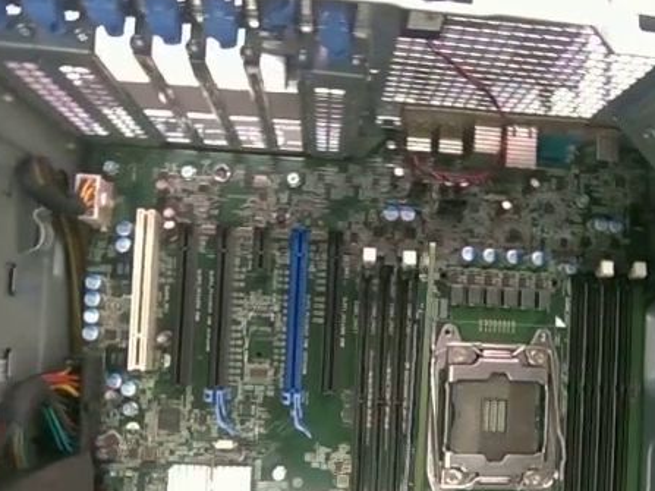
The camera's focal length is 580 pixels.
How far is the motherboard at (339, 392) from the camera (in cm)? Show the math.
Real span ≈ 29.6 cm
Edges: (102, 397), (630, 387)
Span in the image = √((630 − 102)² + (397 − 387)²) = 528 px
Distance = focal length × real span ÷ span in the image = 580 × 29.6 ÷ 528 = 32.5 cm
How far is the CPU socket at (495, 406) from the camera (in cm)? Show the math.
Real span ≈ 8.4 cm
Edges: (494, 489), (496, 343)
Span in the image = √((496 − 494)² + (489 − 343)²) = 146 px
Distance = focal length × real span ÷ span in the image = 580 × 8.4 ÷ 146 = 33.4 cm
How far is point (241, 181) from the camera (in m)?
0.324
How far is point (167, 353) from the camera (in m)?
0.317
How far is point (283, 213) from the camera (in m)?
0.326
